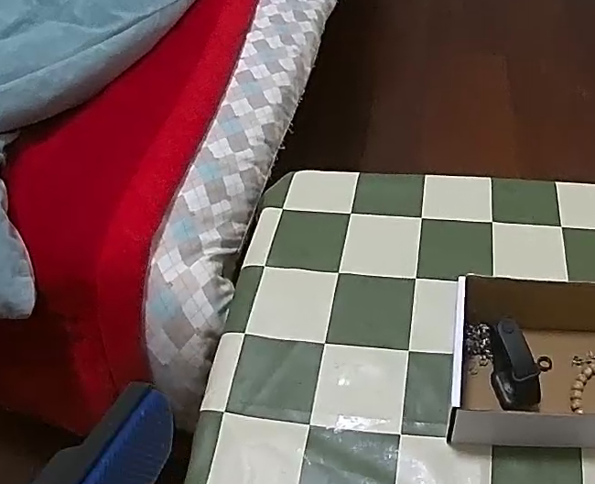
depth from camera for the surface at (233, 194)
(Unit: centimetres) about 63.2 centimetres
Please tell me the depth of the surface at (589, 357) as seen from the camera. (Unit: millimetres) about 425 millimetres
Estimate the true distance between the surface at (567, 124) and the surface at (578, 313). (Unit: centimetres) about 100.0 centimetres
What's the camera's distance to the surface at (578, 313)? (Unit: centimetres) about 42.5 centimetres
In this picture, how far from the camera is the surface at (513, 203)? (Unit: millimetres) about 554 millimetres
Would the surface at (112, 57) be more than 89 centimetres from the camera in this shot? nope
